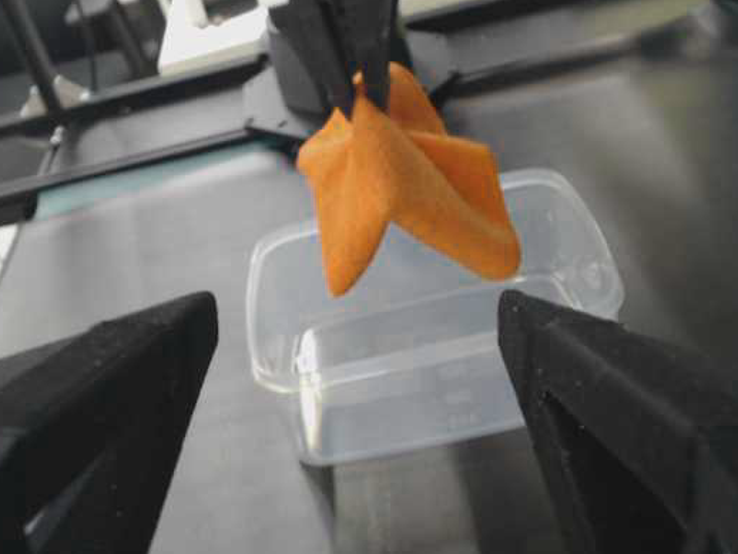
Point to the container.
(446, 351)
